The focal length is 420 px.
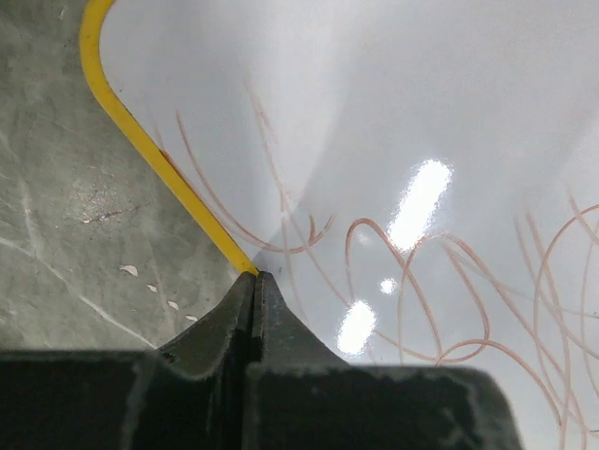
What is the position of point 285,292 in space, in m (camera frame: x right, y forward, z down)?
(-0.005, 0.158, 0.025)

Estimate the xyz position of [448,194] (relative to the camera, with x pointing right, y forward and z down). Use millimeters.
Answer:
(51, 147, -10)

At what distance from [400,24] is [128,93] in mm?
87

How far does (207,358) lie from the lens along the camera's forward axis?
7.5 cm

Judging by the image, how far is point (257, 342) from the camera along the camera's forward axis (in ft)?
0.282

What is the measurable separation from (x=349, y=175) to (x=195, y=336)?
3.16 inches

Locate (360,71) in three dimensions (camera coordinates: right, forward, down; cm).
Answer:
(1.9, 13.2, -4.8)

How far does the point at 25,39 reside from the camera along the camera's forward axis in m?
0.126

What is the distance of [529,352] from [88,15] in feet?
0.652

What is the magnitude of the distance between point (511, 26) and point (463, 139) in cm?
3.5

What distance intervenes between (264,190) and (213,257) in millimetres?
32

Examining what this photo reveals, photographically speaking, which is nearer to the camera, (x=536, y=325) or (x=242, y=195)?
(x=242, y=195)

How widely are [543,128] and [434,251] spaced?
0.172ft

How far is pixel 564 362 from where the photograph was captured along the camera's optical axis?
0.172 m

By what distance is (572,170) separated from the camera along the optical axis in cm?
14.5

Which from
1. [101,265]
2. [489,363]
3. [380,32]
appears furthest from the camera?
[489,363]

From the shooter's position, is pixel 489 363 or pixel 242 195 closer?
pixel 242 195

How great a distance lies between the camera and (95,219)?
5.77 inches

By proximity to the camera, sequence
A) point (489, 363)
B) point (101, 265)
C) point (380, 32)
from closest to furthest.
point (380, 32), point (101, 265), point (489, 363)

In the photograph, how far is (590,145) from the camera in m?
0.142

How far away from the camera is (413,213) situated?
149 millimetres

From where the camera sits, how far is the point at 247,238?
150mm
